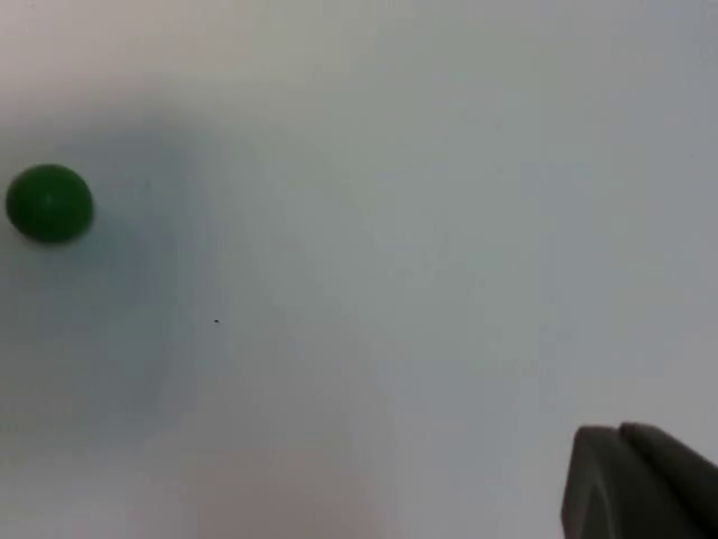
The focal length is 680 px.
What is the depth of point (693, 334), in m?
0.381
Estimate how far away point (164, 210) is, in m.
0.406
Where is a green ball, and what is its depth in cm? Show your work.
Position in the image: (48, 199)
Edge pixels: (49, 164), (49, 243)
Size in pixels = 243 − 164 = 79 px
Real size ≈ 4.3 cm
Depth = focal length × real size ÷ size in pixels = 680 × 4.3 ÷ 79 = 37.0 cm
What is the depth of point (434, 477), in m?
0.349
